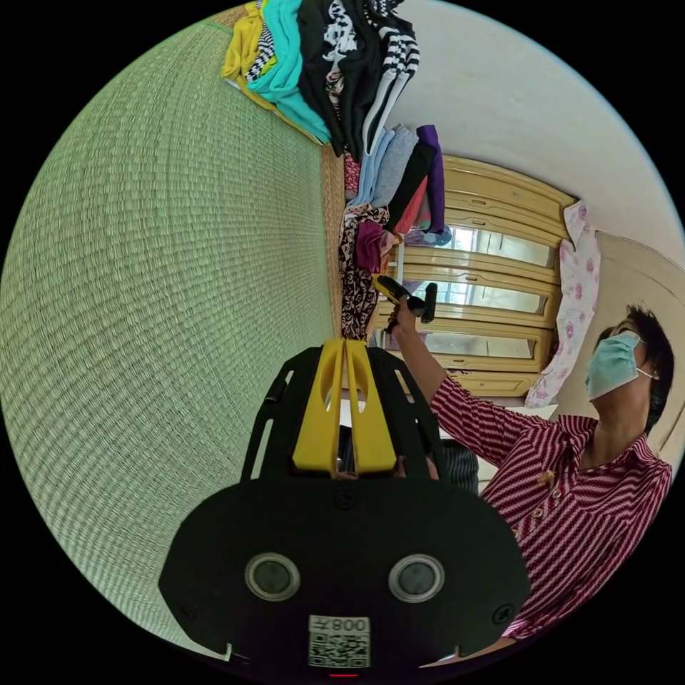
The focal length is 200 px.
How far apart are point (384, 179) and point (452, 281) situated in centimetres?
88.8

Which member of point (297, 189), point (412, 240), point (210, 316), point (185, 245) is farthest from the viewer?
point (412, 240)

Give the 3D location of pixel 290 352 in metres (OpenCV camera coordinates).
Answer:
(-0.094, 0.007, 0.326)

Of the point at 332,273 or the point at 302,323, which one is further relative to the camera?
the point at 332,273

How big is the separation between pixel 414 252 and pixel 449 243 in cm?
24.0

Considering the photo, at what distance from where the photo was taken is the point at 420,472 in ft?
0.190

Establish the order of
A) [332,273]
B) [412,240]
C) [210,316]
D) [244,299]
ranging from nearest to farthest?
[210,316] < [244,299] < [332,273] < [412,240]

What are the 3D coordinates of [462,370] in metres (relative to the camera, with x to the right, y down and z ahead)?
(0.916, 0.177, 1.438)

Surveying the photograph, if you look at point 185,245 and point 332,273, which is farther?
point 332,273

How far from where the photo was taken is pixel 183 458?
0.391ft

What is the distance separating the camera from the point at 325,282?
488 mm

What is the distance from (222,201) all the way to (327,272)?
36.4cm

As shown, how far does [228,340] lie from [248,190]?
17.3cm

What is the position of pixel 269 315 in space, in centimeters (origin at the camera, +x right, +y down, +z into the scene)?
(-10.4, -4.4, 25.6)

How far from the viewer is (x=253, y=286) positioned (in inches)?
8.50

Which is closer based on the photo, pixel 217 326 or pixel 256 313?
pixel 217 326

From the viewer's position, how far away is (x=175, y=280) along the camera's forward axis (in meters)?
0.114

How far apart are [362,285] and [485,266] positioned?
1.039m

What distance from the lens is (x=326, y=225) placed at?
452 millimetres

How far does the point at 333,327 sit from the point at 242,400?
410mm

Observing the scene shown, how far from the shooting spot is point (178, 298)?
12.0cm

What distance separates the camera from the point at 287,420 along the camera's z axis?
0.243ft

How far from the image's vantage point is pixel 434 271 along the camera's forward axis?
1203 millimetres
